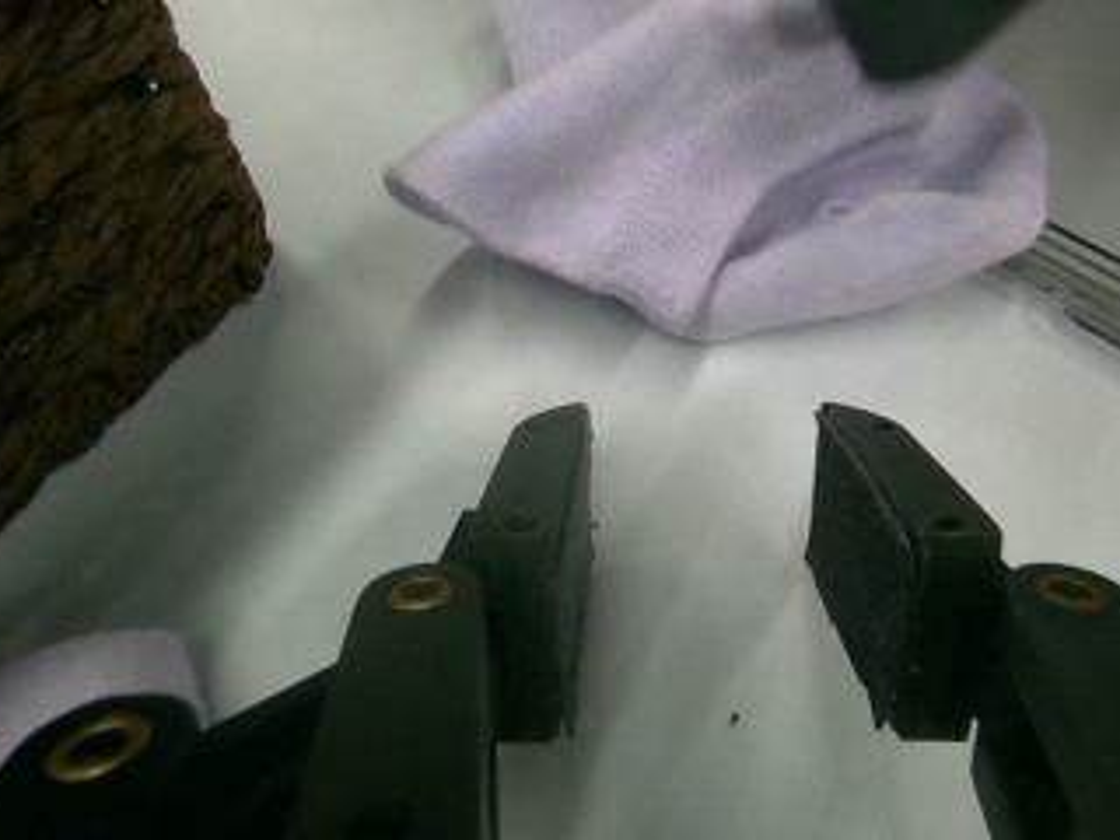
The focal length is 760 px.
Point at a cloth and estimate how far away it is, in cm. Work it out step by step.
Position in the image: (757, 190)
Edge pixels: (390, 171), (1044, 171)
Apparent span = 1044 − 390 = 654 px
True span ≈ 10.6 cm
Depth = focal length × true span ÷ apparent span = 760 × 10.6 ÷ 654 = 12.3 cm
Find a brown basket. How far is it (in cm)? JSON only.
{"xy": [82, 246], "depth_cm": 9.1}
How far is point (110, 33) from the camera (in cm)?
8.1
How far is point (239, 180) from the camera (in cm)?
10.8
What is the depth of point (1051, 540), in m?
0.120
